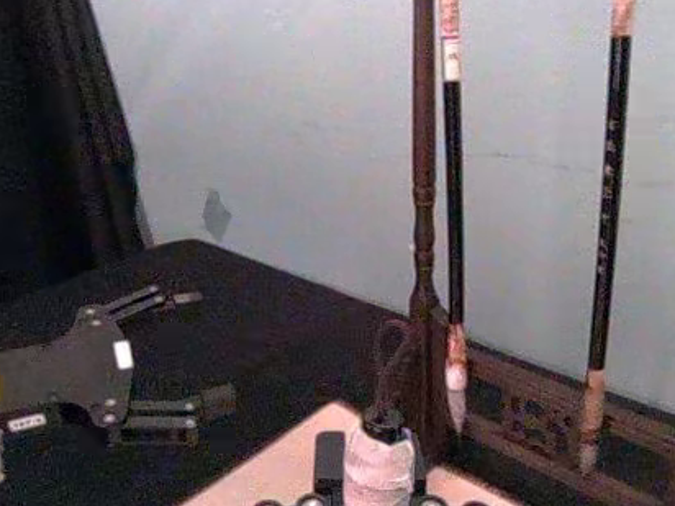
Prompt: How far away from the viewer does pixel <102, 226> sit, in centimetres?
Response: I'd estimate 96 cm.

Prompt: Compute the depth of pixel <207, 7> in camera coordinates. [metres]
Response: Roughly 0.71 m.

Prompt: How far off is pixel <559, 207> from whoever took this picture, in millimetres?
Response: 489 mm or so.

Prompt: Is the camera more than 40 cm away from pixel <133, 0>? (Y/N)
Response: Y

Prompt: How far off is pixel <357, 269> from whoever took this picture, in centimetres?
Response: Looks like 69 cm.

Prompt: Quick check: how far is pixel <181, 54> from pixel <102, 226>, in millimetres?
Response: Approximately 317 mm.

